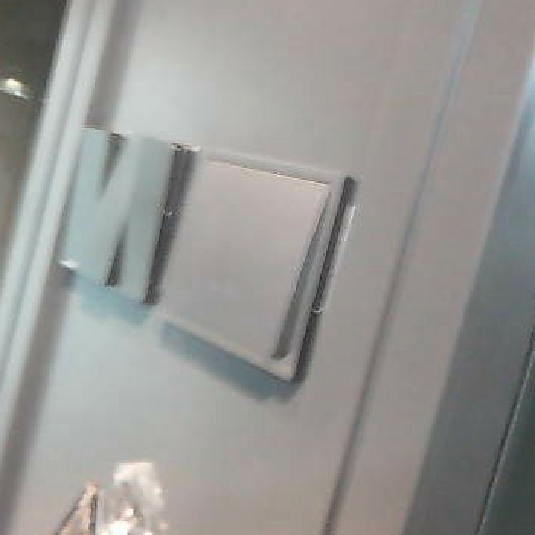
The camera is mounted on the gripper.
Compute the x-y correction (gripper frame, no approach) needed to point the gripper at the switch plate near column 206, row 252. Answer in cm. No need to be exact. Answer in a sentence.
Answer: Aligning the claw with the switch plate near column 206, row 252 in the gripper's frame takes 2 cm to the right and 9 cm down.
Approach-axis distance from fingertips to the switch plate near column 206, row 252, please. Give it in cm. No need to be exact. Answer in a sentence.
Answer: Counting only the direction the gripper points, the switch plate near column 206, row 252 is ahead of the jaw tips by 20 cm.
